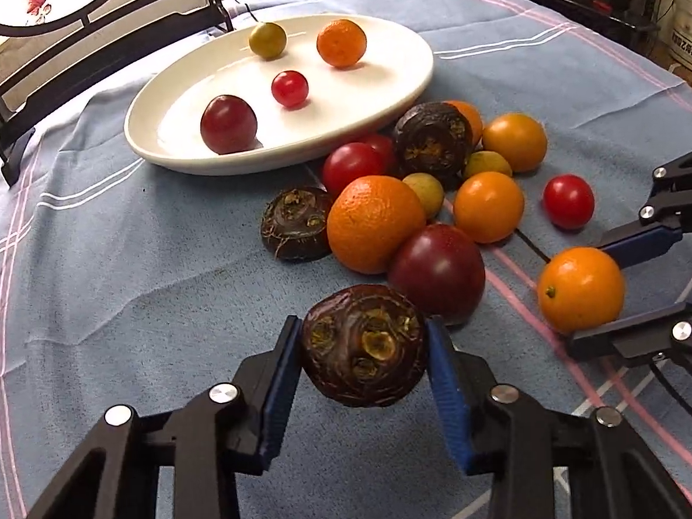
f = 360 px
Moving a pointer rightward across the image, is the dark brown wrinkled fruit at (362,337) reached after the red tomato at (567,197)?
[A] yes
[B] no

B

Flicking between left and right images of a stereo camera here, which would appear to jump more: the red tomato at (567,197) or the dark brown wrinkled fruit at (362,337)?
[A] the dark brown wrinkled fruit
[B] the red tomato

A

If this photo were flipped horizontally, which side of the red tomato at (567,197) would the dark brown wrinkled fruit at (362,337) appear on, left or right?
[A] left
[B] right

B

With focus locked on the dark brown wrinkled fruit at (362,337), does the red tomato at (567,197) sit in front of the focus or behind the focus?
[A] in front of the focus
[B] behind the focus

B

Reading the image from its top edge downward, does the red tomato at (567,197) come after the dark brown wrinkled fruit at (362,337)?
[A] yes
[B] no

B

